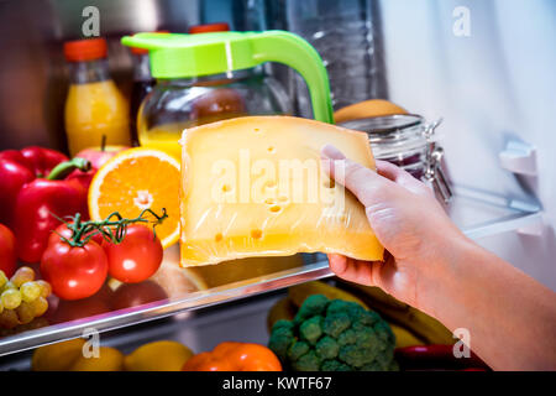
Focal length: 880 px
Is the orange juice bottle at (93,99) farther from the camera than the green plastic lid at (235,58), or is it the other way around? orange juice bottle
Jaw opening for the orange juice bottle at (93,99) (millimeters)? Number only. 64
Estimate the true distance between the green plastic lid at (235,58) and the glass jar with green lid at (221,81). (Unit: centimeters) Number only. 4.6
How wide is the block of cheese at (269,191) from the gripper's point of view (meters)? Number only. 0.140
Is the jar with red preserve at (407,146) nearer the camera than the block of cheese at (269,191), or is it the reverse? block of cheese
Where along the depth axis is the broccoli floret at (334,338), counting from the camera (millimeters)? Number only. 909
